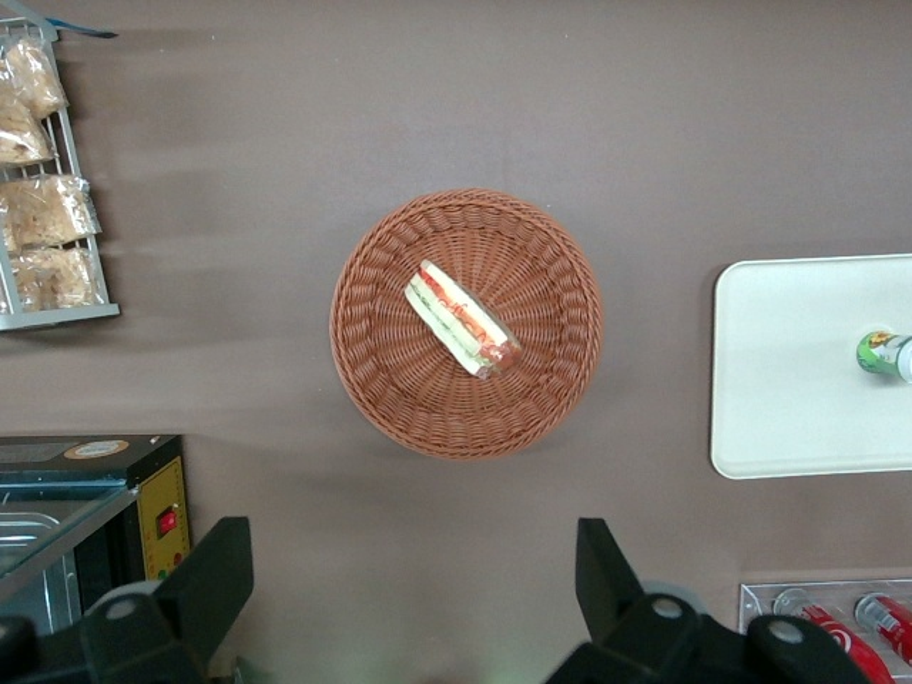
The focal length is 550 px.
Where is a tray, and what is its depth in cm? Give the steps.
Pixel: (798, 371)
Opposite edges: (810, 258), (810, 475)
Apparent span = 475 - 258 = 217 px
Real span ≈ 26.0 cm
Distance from the camera = focal length × real span / apparent span = 550 × 26.0 / 217 = 65.9 cm
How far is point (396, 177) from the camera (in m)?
0.604
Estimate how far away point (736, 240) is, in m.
0.625
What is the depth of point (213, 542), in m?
0.127
